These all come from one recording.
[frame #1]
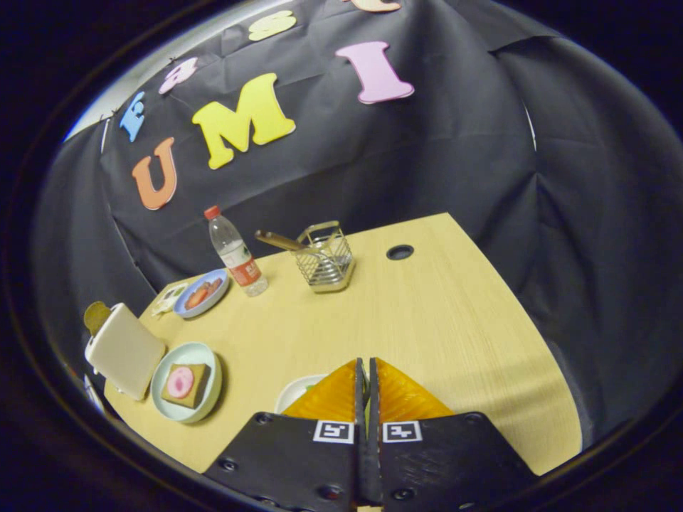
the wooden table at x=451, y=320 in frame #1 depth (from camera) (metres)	0.264
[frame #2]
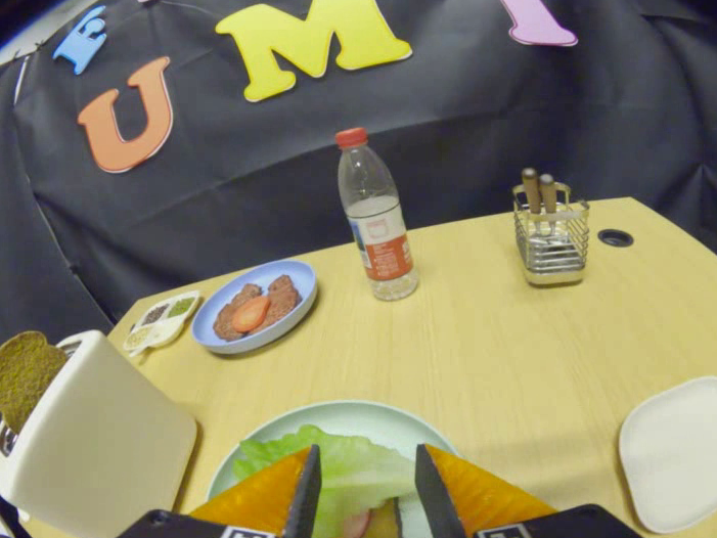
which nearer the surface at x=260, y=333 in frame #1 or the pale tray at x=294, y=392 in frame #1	pale tray at x=294, y=392 in frame #1
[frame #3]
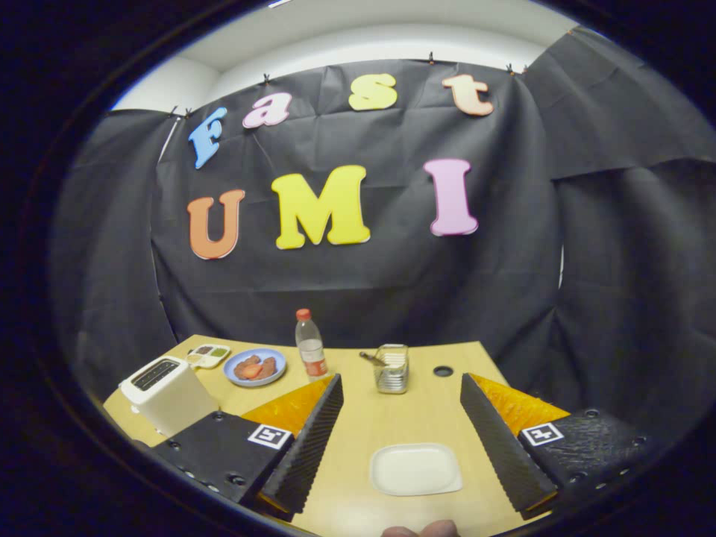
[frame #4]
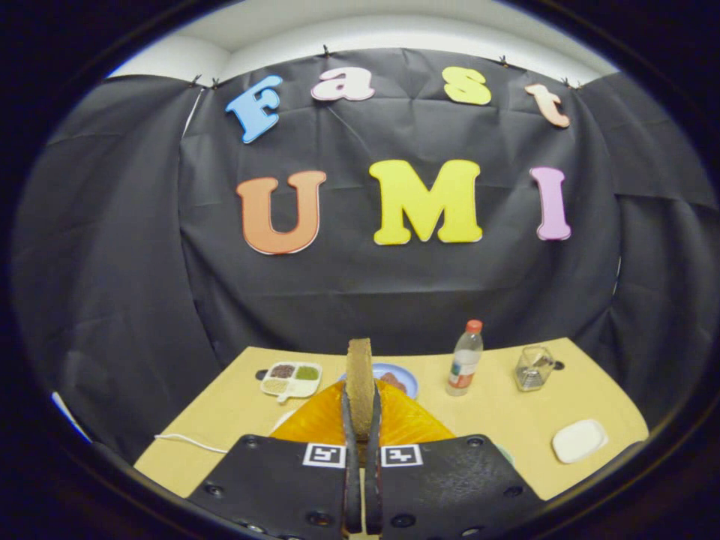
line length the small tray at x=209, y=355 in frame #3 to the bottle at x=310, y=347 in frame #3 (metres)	0.474
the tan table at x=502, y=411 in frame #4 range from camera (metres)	0.392
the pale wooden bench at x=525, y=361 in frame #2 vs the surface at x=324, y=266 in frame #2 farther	surface at x=324, y=266 in frame #2
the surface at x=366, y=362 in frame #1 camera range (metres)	0.252
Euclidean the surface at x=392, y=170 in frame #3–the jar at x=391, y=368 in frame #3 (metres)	0.723
